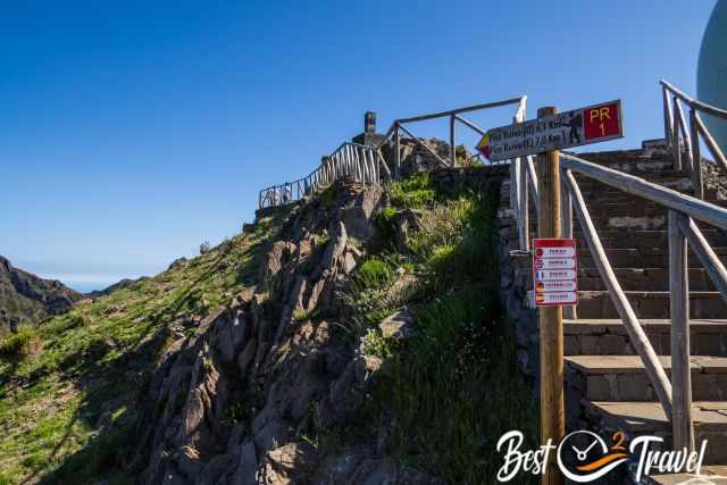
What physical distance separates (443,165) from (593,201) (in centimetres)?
482

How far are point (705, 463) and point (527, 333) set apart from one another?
68.4 inches

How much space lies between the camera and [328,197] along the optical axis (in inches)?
429

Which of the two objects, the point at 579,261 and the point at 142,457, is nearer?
the point at 579,261

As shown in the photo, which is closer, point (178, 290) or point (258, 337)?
point (258, 337)

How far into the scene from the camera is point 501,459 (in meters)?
3.60

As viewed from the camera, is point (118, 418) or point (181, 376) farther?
point (118, 418)

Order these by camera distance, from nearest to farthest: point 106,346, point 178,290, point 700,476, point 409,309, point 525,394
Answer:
point 700,476 < point 525,394 < point 409,309 < point 106,346 < point 178,290

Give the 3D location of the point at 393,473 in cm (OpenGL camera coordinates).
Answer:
(24, -183, -381)

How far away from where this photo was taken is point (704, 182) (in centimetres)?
716

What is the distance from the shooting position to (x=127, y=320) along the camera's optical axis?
15570mm

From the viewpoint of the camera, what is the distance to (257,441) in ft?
17.2

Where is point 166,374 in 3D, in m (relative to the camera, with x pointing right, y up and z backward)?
(-3.80, -2.54, -9.23)

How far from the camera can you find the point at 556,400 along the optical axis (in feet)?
9.91

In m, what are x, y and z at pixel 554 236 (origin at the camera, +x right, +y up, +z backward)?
(1.26, 0.04, -3.15)

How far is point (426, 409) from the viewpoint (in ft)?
14.1

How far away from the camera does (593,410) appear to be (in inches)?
122

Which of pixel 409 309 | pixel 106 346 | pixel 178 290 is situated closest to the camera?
pixel 409 309

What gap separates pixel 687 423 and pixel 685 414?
5 cm

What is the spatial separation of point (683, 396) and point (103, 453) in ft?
30.1

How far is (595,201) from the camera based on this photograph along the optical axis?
6.37 m

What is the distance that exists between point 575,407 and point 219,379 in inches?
206

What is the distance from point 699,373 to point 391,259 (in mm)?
4278
